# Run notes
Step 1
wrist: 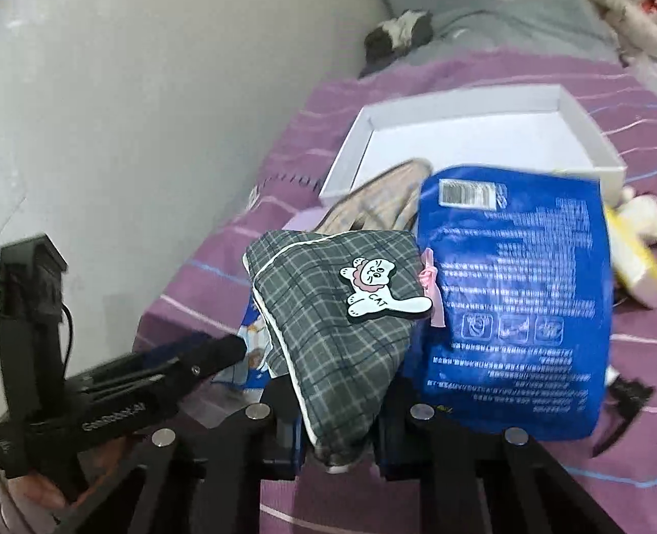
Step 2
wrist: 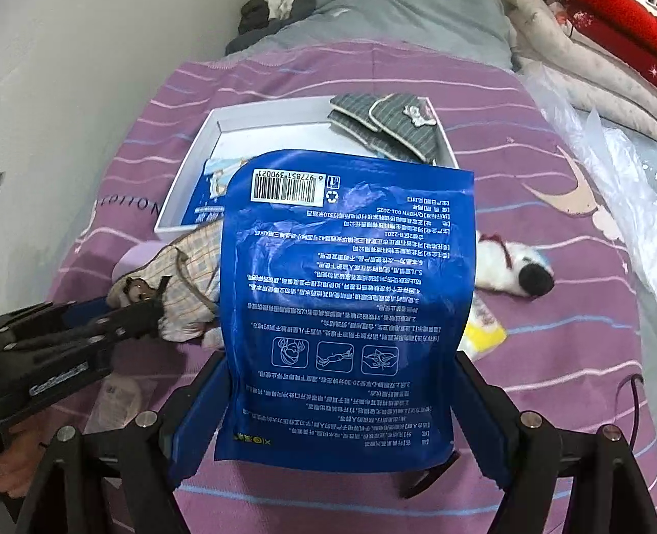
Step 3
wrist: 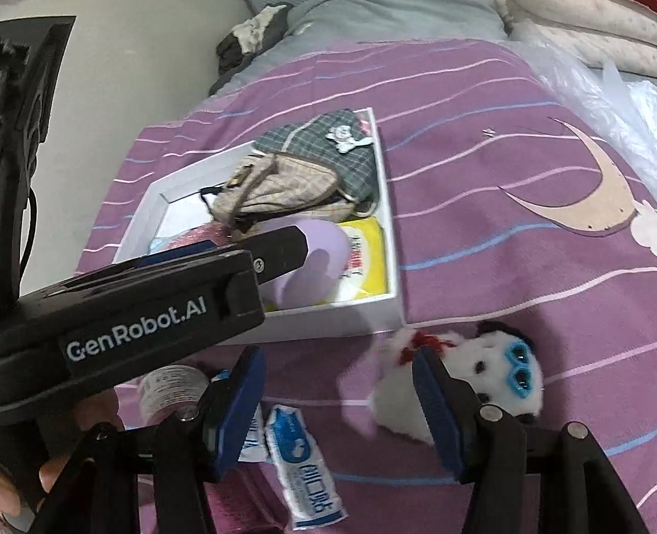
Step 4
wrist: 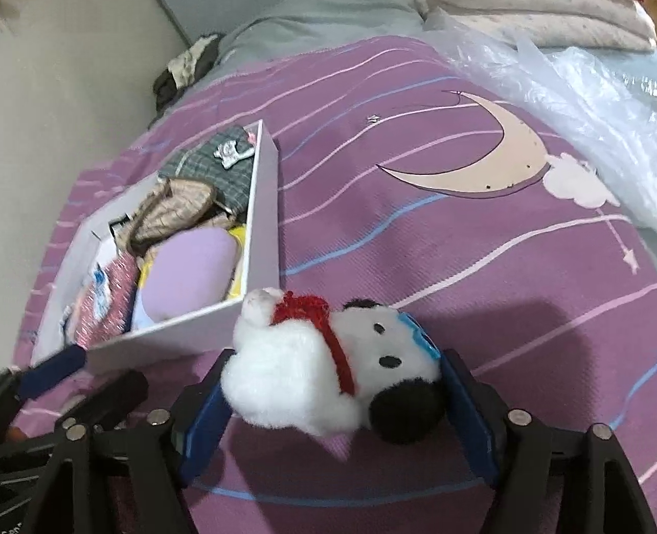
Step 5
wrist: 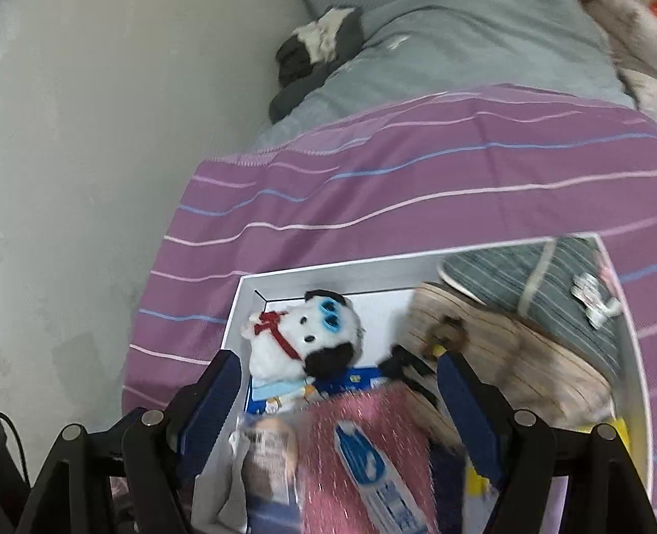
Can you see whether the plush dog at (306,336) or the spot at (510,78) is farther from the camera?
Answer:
The spot at (510,78).
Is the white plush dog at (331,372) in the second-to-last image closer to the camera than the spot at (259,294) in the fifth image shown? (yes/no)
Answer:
Yes.
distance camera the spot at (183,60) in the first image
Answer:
40.3 cm.
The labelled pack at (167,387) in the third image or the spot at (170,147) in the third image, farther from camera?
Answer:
The spot at (170,147) in the third image.
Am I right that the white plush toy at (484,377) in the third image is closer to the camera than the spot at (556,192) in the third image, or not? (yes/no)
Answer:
Yes.
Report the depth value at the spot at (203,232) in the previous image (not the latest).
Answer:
17.3 cm.
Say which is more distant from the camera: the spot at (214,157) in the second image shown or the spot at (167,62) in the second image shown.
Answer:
The spot at (167,62) in the second image shown.
